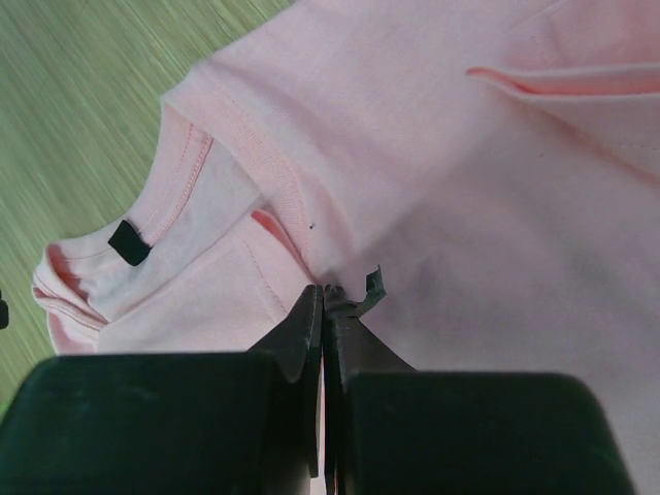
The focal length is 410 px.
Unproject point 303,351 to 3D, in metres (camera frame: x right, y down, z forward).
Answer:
(-0.006, 0.022, 0.087)

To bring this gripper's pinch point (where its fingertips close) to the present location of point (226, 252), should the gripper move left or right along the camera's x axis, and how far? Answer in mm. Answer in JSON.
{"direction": "left", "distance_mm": 41}

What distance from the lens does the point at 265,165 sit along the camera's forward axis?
0.155 meters

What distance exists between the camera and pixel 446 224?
0.128 meters

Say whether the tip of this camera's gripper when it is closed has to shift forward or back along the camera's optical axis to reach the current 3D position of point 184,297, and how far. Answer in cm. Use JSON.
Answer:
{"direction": "forward", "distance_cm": 3.4}

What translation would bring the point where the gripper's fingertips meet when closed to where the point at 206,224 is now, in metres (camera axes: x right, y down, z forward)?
(-0.051, -0.028, 0.025)

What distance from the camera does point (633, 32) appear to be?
0.322 feet

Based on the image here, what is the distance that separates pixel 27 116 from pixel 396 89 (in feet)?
0.719

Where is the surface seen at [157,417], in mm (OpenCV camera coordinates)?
(-14, 13, 31)

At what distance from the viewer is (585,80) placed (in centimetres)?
10.2

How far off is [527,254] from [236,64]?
124 mm

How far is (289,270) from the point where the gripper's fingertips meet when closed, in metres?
0.018

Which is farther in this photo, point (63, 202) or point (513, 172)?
point (63, 202)

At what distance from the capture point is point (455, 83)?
119 mm

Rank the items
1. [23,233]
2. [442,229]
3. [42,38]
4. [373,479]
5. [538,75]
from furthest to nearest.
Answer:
[23,233] > [42,38] > [442,229] > [538,75] > [373,479]

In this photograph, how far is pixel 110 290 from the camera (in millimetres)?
211

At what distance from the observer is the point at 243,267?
0.166m

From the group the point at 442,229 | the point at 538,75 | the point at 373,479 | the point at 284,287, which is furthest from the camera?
the point at 284,287

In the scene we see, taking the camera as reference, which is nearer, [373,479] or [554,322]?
[373,479]

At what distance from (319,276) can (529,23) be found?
4.02 inches

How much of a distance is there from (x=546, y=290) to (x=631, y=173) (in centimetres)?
3.8

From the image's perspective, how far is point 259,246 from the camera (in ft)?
0.529

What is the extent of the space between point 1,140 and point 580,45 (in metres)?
0.301

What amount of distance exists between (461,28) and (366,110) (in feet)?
0.119

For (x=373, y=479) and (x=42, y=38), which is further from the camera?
(x=42, y=38)

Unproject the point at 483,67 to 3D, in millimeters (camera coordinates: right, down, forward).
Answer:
(43, -51, 114)

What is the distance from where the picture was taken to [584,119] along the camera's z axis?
0.104 meters
